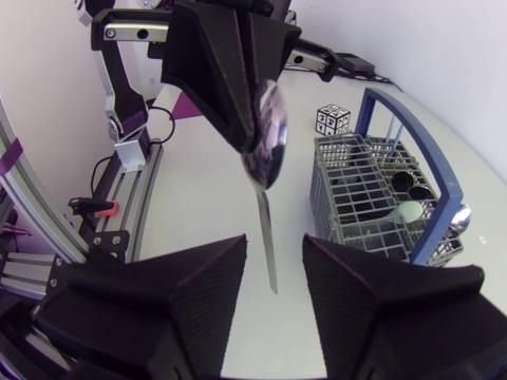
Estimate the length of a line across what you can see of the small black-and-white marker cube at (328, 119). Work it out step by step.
Physical size ≈ 8.2 cm
Edge pixels: (316, 118), (349, 121)
Size in the image = √((349 - 316)² + (121 - 118)²) = 33 px
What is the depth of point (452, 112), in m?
0.637
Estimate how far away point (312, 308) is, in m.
0.276
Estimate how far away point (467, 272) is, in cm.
3.8
